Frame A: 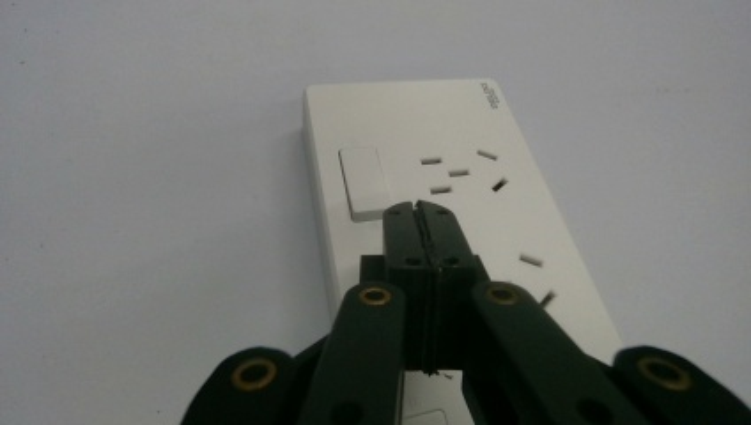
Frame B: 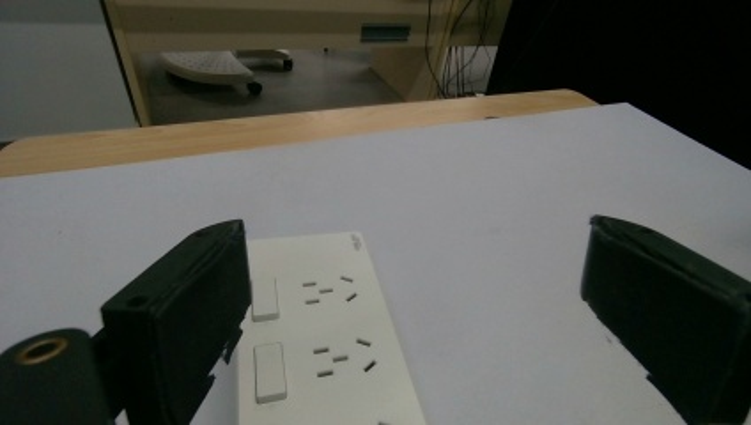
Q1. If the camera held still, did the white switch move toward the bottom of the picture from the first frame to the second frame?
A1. yes

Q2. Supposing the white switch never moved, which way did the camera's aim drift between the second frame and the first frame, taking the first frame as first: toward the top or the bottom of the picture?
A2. the top

